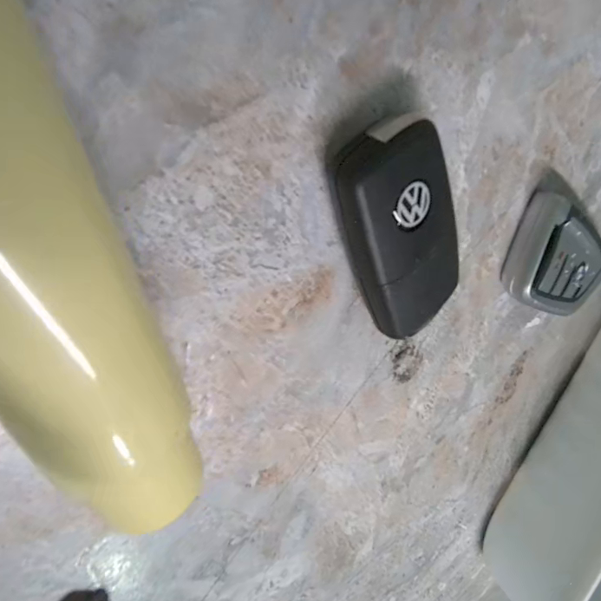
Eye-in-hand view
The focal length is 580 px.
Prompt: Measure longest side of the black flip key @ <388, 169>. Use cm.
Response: 6.2cm

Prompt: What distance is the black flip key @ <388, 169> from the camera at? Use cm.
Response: 14.7cm

